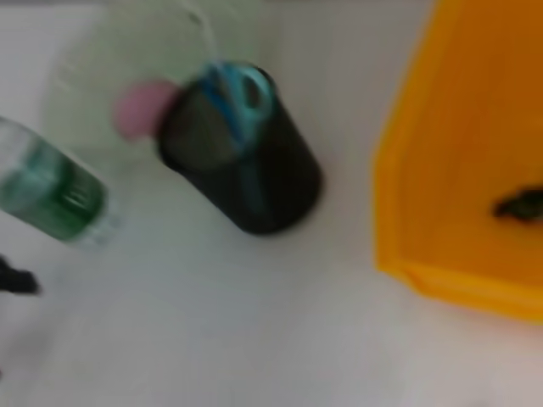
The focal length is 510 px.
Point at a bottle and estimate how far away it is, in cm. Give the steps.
Location: (47, 191)
Opposite edges: (23, 221), (67, 158)
Size in the image = √((67 − 23)² + (221 − 158)²) = 77 px
True size ≈ 5.6 cm
Depth = focal length × true size ÷ size in the image = 510 × 5.6 ÷ 77 = 37.1 cm
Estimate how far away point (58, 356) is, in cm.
40.2
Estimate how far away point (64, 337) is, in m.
0.408
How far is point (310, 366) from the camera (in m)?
0.326
